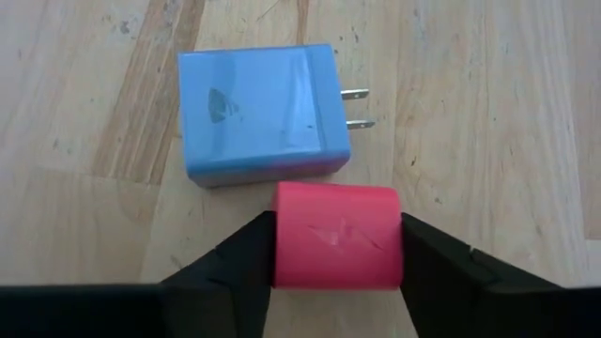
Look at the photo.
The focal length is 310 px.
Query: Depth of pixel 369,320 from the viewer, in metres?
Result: around 0.119 m
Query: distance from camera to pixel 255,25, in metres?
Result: around 0.140 m
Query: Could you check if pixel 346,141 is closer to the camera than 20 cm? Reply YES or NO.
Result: YES
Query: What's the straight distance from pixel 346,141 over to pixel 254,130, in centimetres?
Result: around 3.1 cm
